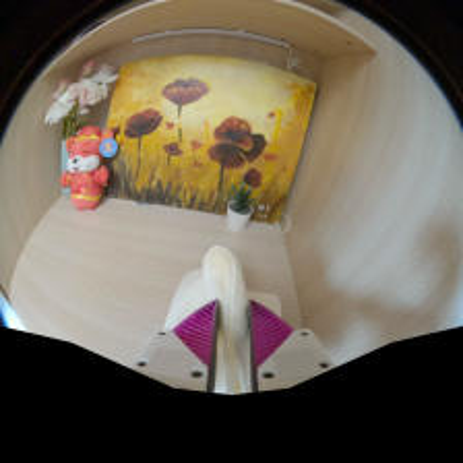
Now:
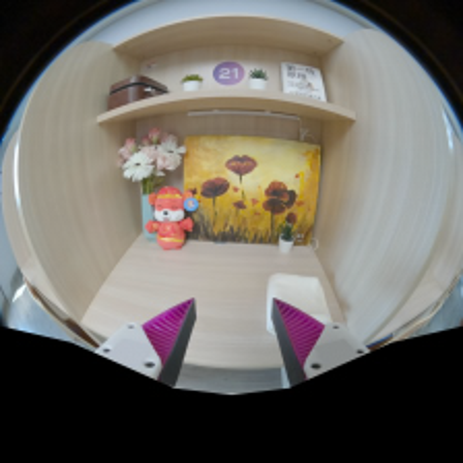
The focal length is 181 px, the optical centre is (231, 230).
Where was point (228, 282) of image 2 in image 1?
[130, 269]
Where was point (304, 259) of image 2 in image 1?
[264, 245]
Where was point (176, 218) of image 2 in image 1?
[87, 166]
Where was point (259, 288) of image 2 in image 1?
[173, 288]
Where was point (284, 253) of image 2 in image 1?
[233, 231]
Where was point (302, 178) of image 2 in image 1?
[280, 120]
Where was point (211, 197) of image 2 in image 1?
[137, 137]
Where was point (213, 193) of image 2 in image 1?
[140, 131]
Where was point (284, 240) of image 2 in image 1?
[235, 212]
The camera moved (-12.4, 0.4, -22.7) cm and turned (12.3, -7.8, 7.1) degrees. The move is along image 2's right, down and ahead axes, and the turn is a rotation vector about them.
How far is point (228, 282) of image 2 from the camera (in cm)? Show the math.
Same point in image 1: (130, 269)
Lens distortion: too large to triangulate
Depth: about 51.6 cm
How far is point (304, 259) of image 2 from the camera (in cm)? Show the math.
Same point in image 1: (264, 245)
Lens distortion: too large to triangulate
Depth: about 61.0 cm
